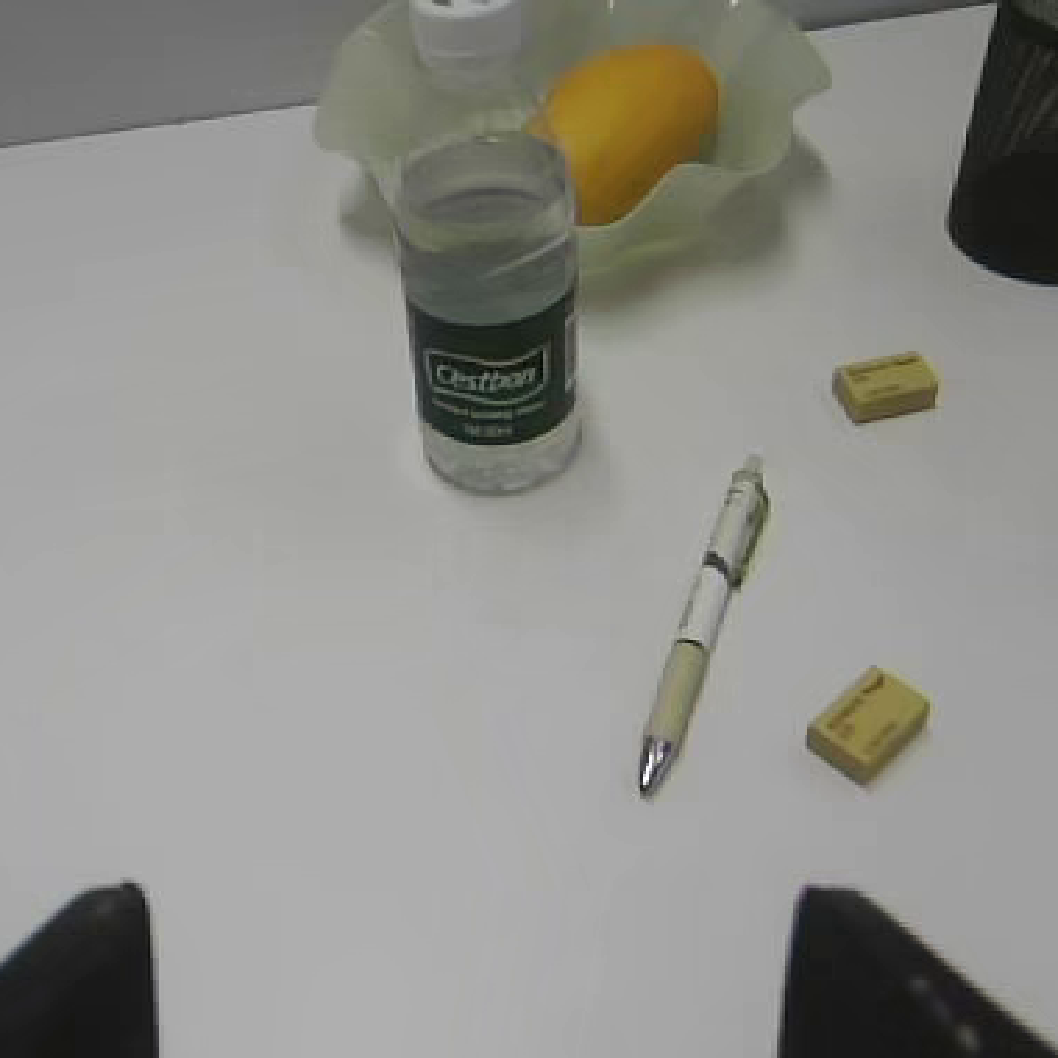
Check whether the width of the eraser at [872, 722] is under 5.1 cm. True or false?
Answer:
true
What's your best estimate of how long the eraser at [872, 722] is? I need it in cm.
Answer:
3.3
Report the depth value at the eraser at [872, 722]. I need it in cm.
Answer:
39.2
